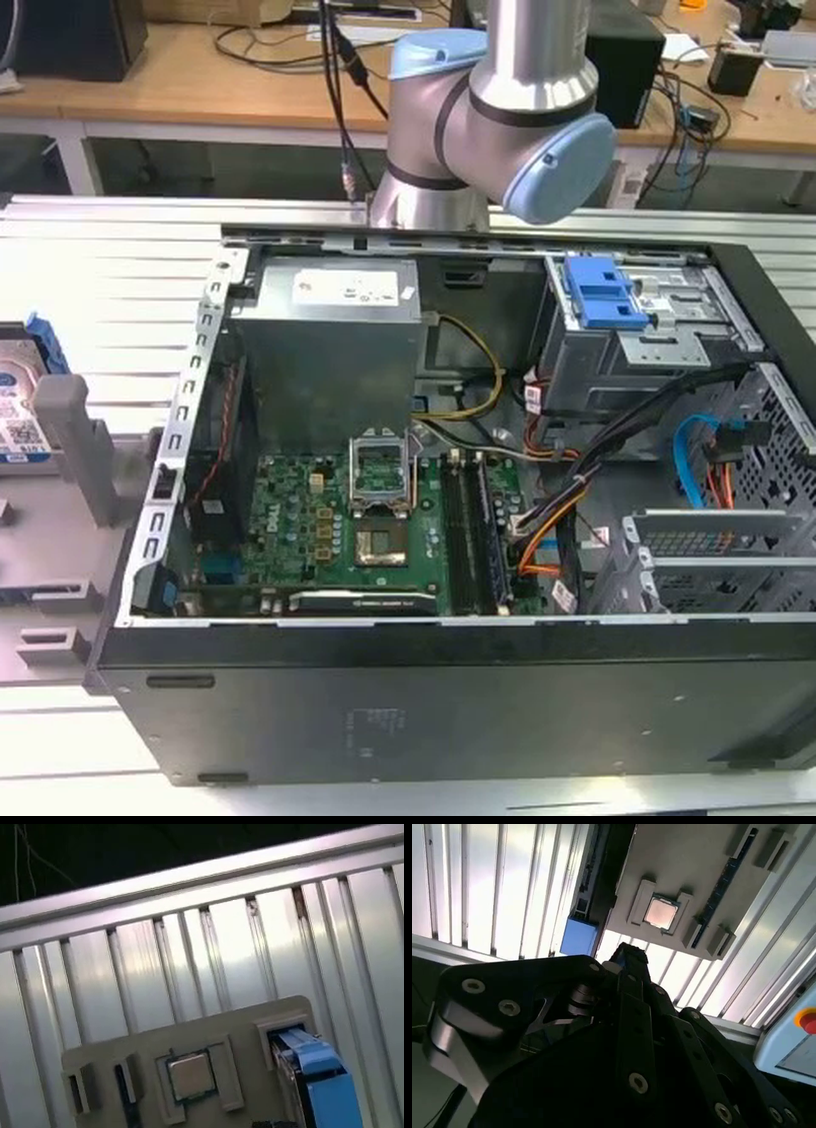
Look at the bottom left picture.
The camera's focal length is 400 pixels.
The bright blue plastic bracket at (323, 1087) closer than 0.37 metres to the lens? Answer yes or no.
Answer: Yes
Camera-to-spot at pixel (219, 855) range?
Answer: 1.176 metres
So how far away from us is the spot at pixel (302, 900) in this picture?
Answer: 0.337 metres
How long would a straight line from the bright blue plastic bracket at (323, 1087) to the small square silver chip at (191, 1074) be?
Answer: 0.161 metres
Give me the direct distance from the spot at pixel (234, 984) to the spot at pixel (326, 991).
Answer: 0.078 metres
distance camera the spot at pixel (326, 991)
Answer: 0.328 metres
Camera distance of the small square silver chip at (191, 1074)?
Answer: 0.317 metres
